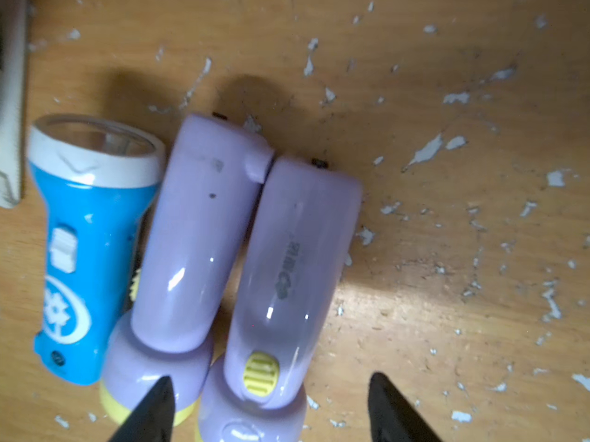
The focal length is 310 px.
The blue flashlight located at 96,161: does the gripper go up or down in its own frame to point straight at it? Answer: Up.
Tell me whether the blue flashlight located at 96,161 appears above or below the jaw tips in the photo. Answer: Above.
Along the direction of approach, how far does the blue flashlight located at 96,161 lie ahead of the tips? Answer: 4.0 cm.
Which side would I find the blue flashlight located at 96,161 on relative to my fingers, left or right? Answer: Left.
